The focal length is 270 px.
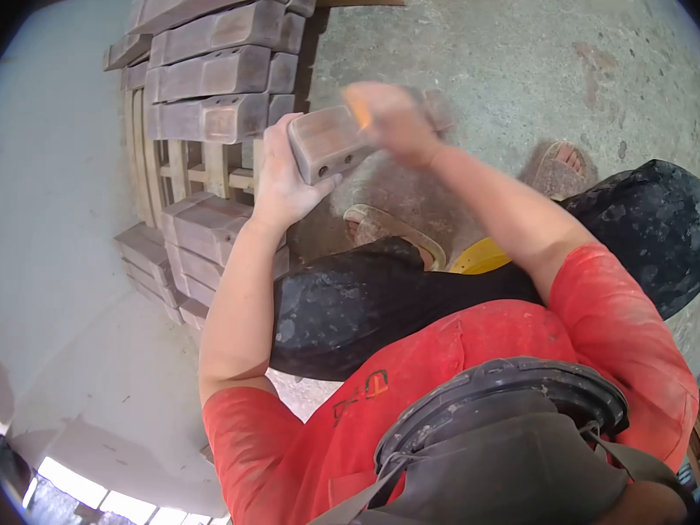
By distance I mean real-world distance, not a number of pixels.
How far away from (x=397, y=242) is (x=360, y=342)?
24.8cm

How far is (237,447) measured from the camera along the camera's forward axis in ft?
0.596

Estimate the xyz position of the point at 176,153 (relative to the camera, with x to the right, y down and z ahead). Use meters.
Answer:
(-0.507, -0.315, 0.616)

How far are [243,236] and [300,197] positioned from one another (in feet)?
0.260

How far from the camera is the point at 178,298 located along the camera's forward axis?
700 mm

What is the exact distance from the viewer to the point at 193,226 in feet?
1.616

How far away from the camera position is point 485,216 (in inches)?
11.72

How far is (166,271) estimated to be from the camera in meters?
0.667

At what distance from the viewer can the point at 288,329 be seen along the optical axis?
0.318 meters

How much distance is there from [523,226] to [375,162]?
37.3 centimetres

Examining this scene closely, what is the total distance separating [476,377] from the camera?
8.9 cm

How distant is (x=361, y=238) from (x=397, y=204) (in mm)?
110

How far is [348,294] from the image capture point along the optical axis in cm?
34.6

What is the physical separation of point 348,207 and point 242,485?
0.580 meters

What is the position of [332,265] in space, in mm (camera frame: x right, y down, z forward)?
(-25, 5, 392)

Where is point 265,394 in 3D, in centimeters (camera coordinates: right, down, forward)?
(-9.1, 13.9, 25.1)

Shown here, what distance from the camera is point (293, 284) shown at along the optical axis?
0.340m
